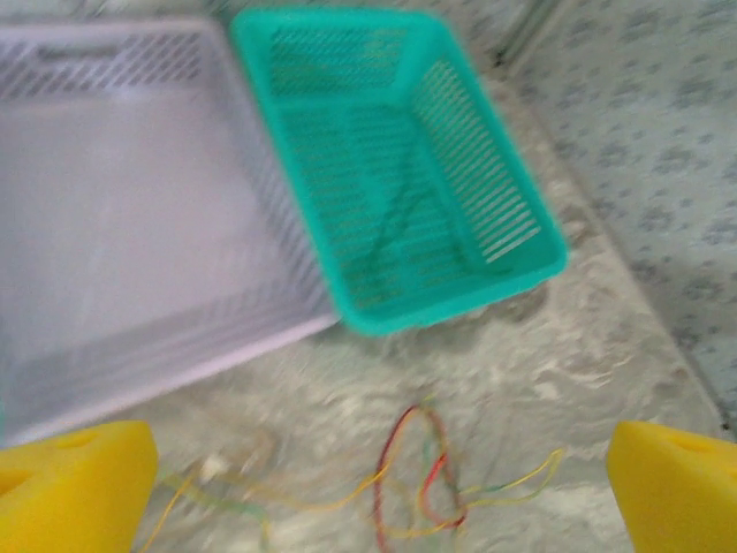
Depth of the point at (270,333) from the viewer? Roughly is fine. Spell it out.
forty-three centimetres
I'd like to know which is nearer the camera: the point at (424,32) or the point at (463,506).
the point at (463,506)
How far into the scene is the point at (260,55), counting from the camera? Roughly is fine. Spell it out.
forty-seven centimetres
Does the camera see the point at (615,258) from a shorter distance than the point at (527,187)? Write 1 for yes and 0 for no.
0
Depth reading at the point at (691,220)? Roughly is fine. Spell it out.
sixty-one centimetres
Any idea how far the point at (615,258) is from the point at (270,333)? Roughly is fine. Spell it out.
fifty centimetres
